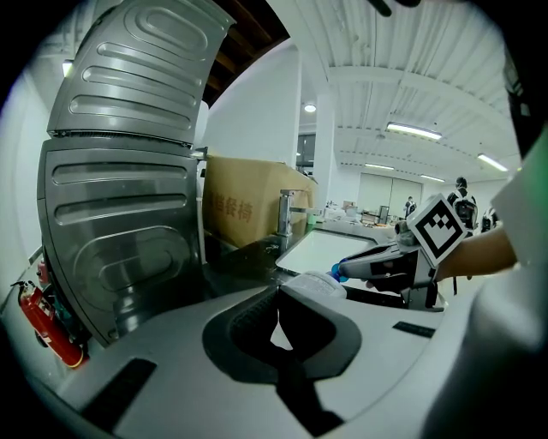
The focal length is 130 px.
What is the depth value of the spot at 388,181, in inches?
It's 179.3in away.
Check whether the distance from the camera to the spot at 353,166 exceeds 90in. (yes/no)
yes
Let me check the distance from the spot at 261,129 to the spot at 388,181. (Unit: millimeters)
Around 6231mm, point to point.
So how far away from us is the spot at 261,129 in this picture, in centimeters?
Close to 110.1cm.
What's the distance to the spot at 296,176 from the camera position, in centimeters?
The depth is 56.8cm.
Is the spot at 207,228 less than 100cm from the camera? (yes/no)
yes
